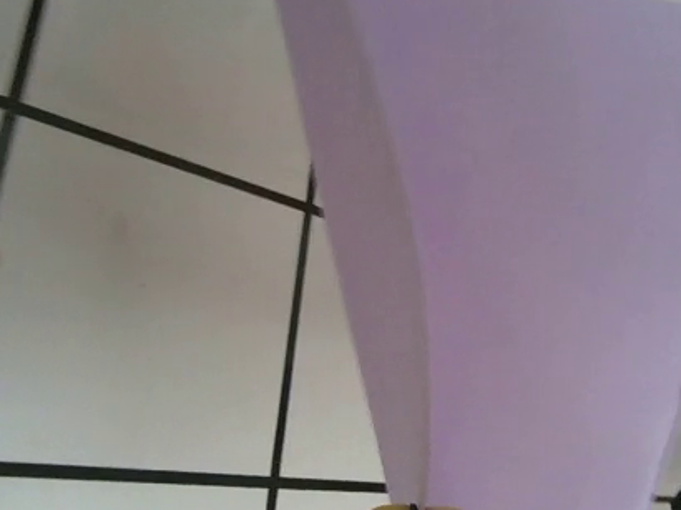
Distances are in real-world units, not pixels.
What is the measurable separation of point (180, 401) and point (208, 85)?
0.355 ft

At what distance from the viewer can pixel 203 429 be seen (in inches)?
8.42

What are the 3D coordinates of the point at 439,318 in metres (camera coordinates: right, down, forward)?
(0.017, 0.011, 0.109)

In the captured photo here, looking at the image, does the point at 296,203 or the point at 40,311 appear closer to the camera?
the point at 40,311

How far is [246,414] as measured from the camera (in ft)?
0.731

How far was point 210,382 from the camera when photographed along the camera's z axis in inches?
8.58

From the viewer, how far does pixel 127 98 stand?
8.66 inches

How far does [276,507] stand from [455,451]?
0.131m

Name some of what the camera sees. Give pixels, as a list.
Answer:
- paper plane [545, 231]

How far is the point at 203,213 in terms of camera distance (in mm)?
228

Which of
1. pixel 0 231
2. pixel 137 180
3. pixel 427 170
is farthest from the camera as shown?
pixel 137 180

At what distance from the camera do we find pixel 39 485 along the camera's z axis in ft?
0.608

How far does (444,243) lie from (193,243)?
134mm

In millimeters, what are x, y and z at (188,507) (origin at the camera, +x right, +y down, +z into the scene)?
(-48, 79, 207)

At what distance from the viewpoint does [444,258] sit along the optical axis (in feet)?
0.352

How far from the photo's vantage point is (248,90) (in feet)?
0.808

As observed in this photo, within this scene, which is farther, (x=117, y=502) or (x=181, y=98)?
(x=181, y=98)

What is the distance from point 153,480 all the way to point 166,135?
4.34 inches
